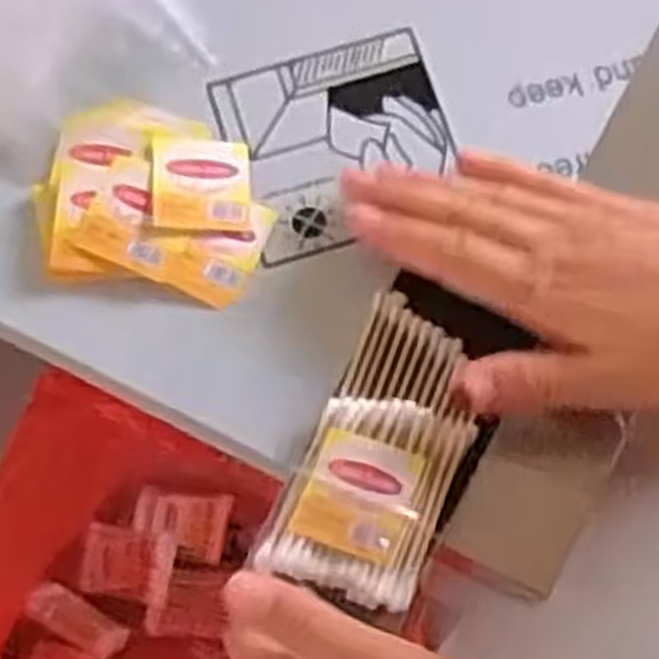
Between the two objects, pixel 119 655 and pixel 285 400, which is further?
pixel 119 655

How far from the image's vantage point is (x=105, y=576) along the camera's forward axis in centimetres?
86.0

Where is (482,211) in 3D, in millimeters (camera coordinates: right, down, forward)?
(59, -45, 433)

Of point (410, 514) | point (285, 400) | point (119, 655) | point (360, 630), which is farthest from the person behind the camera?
point (119, 655)

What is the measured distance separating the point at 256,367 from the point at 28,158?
0.133 m

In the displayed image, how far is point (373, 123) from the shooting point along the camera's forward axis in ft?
1.570

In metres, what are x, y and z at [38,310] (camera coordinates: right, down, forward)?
(-0.118, -0.007, 0.457)

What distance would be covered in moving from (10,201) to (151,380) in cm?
10.2

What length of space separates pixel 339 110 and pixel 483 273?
113 mm

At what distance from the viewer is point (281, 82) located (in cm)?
48.9

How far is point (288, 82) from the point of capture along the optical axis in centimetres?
49.0

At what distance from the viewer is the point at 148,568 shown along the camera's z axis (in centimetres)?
85.2

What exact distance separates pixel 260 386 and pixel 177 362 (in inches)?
1.38

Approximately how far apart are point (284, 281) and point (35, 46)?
5.76 inches

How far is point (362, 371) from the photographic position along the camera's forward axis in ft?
1.422

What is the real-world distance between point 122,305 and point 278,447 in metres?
0.090

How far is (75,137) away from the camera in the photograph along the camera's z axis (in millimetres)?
480

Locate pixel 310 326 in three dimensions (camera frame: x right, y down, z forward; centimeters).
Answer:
(-0.8, -0.1, 46.7)

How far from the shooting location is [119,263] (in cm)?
45.2

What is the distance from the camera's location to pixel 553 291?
397 mm

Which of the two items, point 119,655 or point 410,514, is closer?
point 410,514

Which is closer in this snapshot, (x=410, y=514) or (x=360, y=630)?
(x=360, y=630)

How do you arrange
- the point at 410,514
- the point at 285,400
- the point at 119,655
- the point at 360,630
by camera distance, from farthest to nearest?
the point at 119,655 → the point at 285,400 → the point at 410,514 → the point at 360,630
